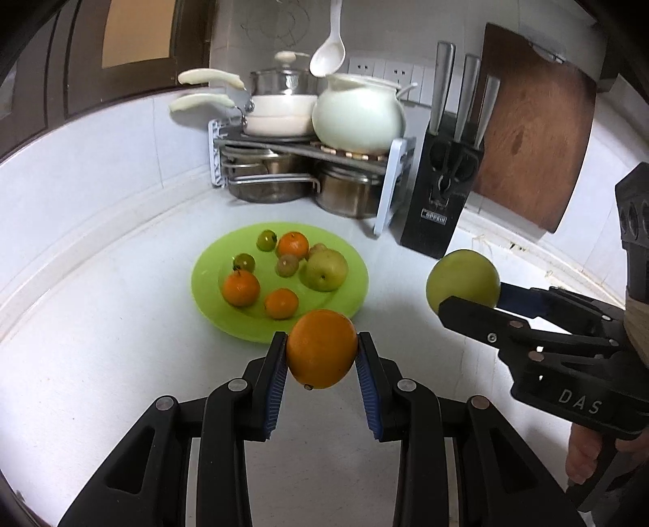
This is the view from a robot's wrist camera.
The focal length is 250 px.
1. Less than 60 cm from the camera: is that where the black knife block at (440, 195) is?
yes
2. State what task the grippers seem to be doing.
Picking up and moving fruit.
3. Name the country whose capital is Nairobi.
Kenya.
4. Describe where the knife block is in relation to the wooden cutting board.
The knife block is next to the wooden cutting board, in front of it.
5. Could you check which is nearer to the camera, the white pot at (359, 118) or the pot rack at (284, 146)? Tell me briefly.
The white pot.
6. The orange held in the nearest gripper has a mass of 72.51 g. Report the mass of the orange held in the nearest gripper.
The orange held in the nearest gripper has a mass of 72.51 g.
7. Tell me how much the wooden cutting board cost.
Can't tell from the photo.
